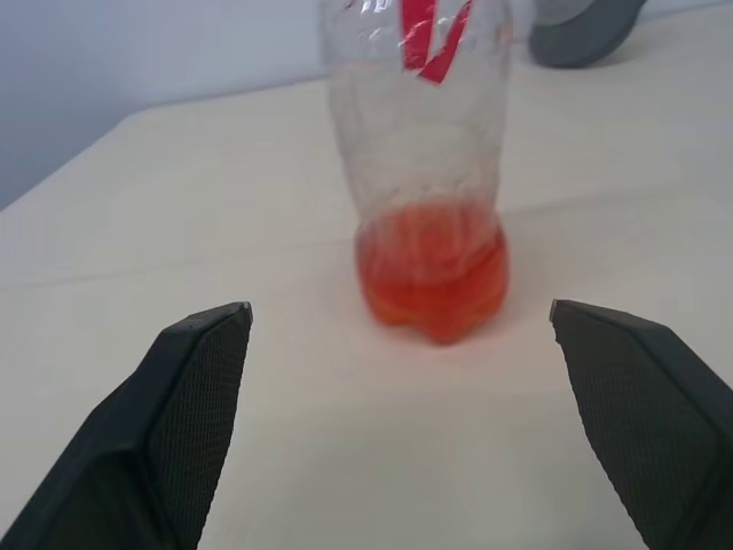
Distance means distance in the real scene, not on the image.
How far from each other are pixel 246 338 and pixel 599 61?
470mm

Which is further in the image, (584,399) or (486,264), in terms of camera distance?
(486,264)

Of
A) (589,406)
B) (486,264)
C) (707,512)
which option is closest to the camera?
(707,512)

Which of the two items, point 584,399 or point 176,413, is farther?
point 584,399

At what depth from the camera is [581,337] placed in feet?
0.298

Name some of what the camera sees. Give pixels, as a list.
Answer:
- bottle (414, 138)
- little red drink (433, 265)

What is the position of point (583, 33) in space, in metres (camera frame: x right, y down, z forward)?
(0.192, -0.216, 0.395)

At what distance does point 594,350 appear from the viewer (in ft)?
0.279

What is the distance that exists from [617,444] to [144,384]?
0.077 m

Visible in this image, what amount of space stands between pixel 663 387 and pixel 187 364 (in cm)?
7.1

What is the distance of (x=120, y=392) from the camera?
0.063m

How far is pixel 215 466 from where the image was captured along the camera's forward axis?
78 mm

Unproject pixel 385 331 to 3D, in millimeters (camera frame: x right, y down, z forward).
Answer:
(8, 24, 199)

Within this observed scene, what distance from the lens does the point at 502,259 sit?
18.3cm

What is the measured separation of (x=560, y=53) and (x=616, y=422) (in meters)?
0.429

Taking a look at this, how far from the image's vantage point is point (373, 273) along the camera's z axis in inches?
7.36

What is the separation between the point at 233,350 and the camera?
9.0cm

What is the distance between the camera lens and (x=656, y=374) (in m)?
0.068
